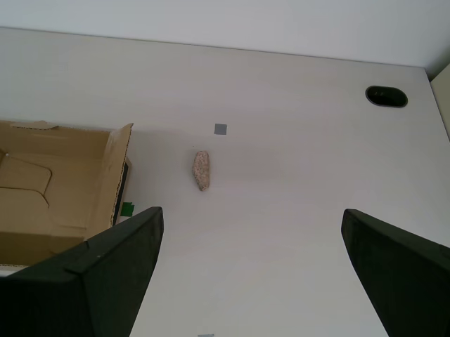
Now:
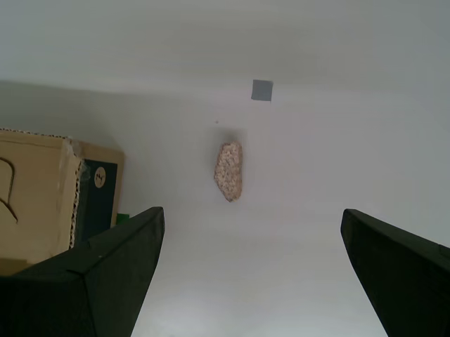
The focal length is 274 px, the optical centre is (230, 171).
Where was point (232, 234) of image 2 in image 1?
[203, 213]
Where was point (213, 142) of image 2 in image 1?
[191, 157]
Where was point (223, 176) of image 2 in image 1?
[198, 169]
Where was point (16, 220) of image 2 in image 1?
[48, 205]
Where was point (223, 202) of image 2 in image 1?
[197, 192]
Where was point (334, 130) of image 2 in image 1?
[265, 150]
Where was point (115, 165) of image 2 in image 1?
[127, 169]
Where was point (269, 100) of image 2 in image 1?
[225, 134]
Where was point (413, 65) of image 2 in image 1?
[305, 117]
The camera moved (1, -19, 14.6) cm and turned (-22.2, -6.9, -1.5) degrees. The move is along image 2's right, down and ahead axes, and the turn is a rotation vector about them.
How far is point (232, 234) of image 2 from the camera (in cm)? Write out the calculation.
Same point in image 1: (203, 213)
Lens distortion: small
Corrected for the turn = (203, 213) rotated by (22.2, 6.9, 1.5) degrees = (237, 105)
Disparity in y = 105 - 234 = -129 px
Pixels from centre = 105 - 171 = -66 px
Depth = (focal length × move down - pixels from centre × move ahead) / disparity = (274 × (-19) - (-66) × 14.6) / (-129) = (-5206 - (-963.6)) / (-129) = -4242.4 / (-129) = 32.9 cm
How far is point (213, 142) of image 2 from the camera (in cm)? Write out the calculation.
Same point in image 1: (191, 157)
Lens distortion: small
Corrected for the turn = (191, 157) rotated by (22.2, 6.9, 1.5) degrees = (224, 42)
Disparity in y = 42 - 142 = -100 px
Pixels from centre = 42 - 171 = -129 px
Depth = (focal length × move down - pixels from centre × move ahead) / disparity = (274 × (-19) - (-129) × 14.6) / (-100) = (-5206 - (-1883.4)) / (-100) = -3322.6 / (-100) = 33.2 cm
